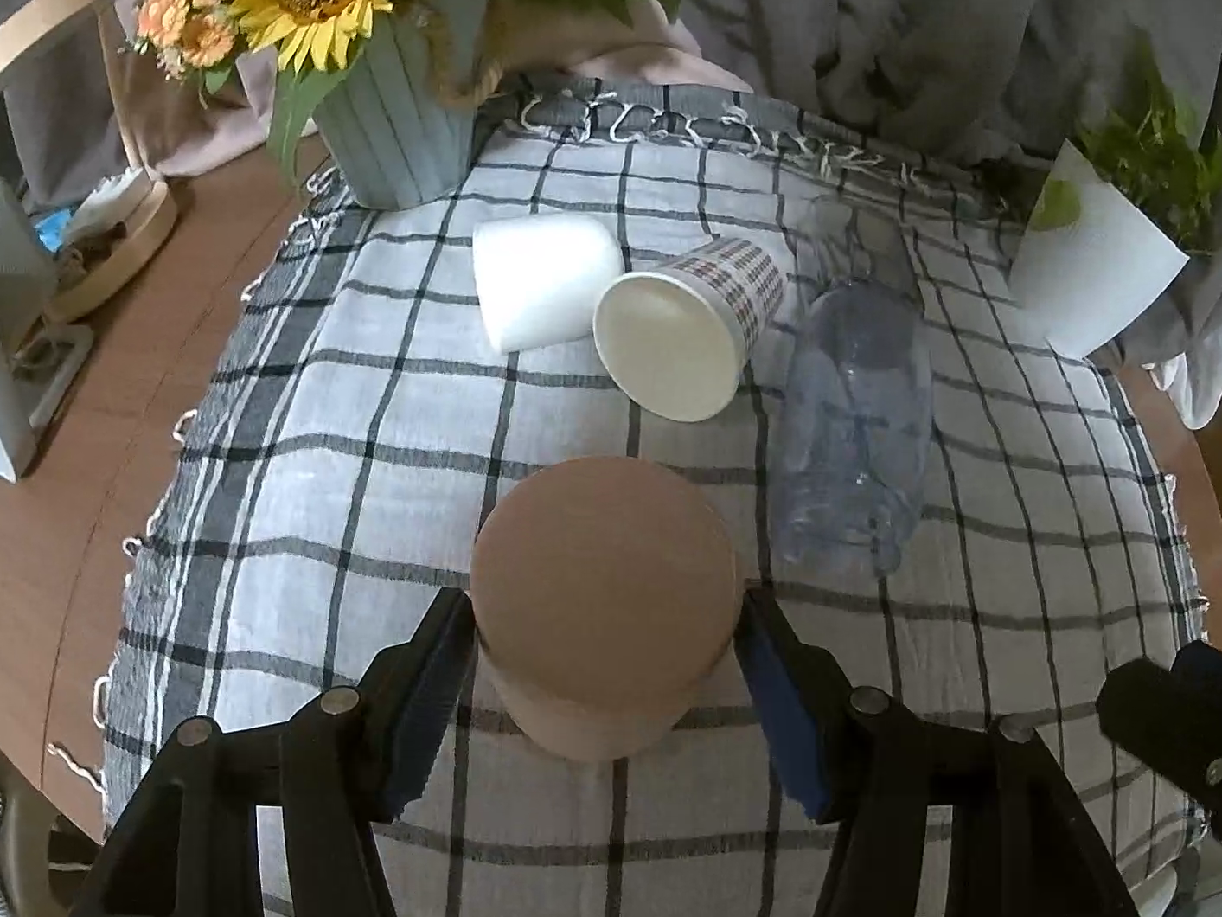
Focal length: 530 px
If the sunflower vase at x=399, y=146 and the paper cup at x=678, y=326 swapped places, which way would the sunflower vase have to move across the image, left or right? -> right
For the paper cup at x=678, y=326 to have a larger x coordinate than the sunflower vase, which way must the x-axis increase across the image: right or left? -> right
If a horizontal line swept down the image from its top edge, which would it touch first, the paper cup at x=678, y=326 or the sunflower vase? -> the sunflower vase
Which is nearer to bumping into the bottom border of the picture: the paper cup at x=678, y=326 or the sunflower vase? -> the paper cup
